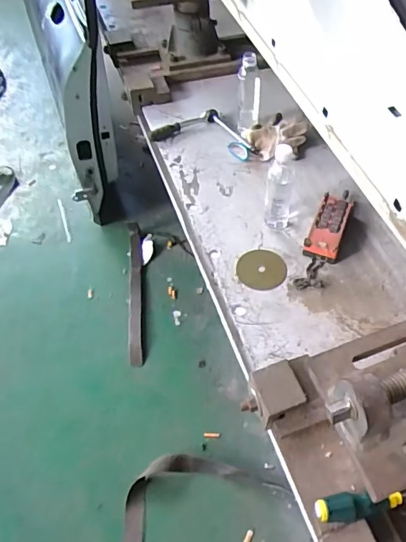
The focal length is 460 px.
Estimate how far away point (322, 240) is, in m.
0.967
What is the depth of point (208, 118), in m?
1.238
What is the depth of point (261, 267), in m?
0.949
